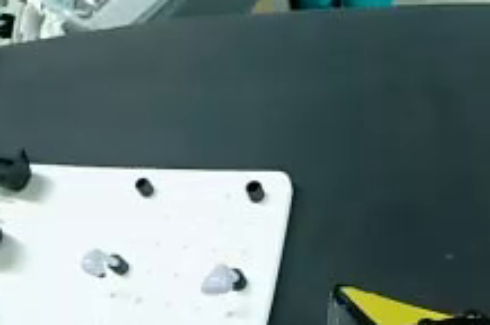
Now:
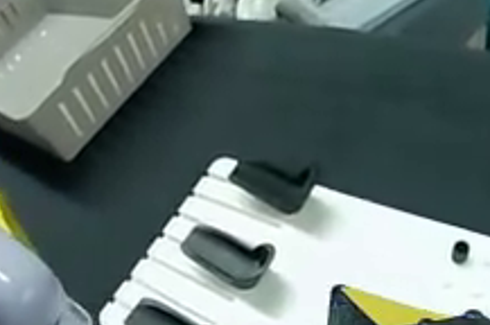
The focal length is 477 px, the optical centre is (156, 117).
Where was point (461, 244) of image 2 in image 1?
[143, 181]
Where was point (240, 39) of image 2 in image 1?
[4, 62]
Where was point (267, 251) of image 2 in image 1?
out of view
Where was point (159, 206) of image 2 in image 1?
out of view
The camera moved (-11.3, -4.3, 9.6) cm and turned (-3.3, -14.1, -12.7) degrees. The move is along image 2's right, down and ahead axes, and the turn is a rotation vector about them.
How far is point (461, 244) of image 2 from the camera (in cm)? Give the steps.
In image 1: (143, 181)
Lens distortion: too large to triangulate
Depth: about 23.1 cm
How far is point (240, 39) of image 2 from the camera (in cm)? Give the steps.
In image 1: (4, 62)
Lens distortion: too large to triangulate
Depth: about 49.4 cm
